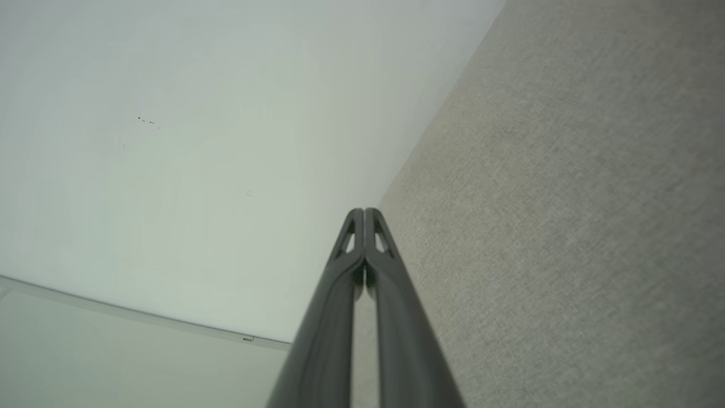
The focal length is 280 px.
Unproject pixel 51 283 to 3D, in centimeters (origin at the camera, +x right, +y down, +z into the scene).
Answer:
(-96.7, 25.7, 81.6)

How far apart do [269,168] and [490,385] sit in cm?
60.3

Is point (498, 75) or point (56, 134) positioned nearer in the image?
point (498, 75)

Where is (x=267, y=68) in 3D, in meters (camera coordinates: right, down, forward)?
(-0.185, -0.263, 0.546)

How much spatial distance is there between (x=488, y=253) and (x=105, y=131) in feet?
2.62

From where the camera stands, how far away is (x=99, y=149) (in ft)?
2.04

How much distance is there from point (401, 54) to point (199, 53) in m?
0.39

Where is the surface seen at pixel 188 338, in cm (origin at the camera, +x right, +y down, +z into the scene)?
(-59.5, 47.4, 94.3)

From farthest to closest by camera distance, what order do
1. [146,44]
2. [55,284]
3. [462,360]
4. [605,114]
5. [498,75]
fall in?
[55,284] → [146,44] → [498,75] → [462,360] → [605,114]

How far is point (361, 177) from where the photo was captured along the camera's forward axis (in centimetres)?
67.1

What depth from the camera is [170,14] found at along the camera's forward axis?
0.49 metres

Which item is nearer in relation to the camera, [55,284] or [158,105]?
[158,105]

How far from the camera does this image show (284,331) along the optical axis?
1.00 metres

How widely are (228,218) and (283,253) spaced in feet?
0.58

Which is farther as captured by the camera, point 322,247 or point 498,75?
point 322,247

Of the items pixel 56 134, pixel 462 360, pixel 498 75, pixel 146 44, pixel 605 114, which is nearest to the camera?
pixel 605 114

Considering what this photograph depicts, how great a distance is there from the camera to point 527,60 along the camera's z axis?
244mm

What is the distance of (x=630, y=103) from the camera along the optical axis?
0.15 m

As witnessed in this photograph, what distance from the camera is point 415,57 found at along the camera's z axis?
54.0 centimetres

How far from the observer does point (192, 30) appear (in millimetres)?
510

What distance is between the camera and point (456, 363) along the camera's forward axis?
0.20 metres

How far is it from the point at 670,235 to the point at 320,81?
0.56 m

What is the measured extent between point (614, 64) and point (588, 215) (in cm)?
10.0
